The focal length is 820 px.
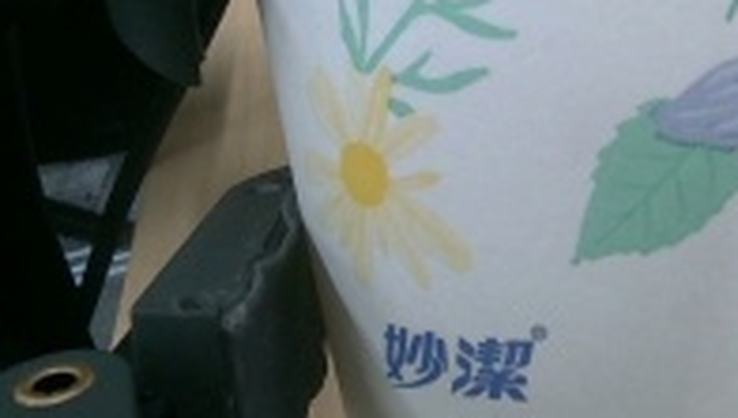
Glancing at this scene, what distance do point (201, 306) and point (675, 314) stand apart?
0.038m

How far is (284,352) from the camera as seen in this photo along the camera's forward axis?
77 millimetres

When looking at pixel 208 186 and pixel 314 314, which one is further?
pixel 208 186

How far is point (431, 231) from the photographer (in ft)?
0.214

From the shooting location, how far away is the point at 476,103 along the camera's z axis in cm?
6.0

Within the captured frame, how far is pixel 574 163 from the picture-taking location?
6.0cm

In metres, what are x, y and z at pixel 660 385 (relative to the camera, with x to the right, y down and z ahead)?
(0.024, 0.015, 0.065)

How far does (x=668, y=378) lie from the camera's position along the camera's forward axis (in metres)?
0.065

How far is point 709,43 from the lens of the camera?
5.7 cm

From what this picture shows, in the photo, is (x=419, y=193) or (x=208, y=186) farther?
(x=208, y=186)

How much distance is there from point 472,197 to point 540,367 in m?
0.015

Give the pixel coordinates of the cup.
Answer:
[544,107]

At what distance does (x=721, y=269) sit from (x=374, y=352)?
0.031 m

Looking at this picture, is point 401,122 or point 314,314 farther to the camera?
point 314,314

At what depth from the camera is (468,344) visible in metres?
0.067

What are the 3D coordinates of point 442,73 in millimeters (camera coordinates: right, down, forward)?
(6, -10, 60)

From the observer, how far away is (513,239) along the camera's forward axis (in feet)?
0.206
